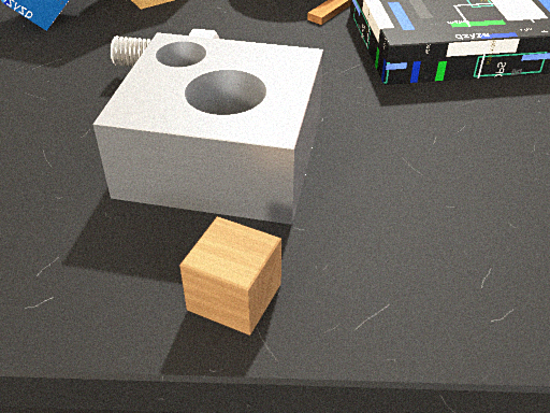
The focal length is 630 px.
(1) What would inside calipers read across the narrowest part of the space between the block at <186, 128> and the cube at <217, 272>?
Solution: approximately 0.03 meters
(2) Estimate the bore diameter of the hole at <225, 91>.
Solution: approximately 0.04 meters
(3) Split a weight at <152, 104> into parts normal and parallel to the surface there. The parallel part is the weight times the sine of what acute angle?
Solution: approximately 0°
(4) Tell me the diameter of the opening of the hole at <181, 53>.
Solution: approximately 0.03 meters
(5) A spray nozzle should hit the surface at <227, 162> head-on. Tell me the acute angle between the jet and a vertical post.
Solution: approximately 90°
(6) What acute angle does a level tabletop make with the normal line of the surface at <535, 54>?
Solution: approximately 0°
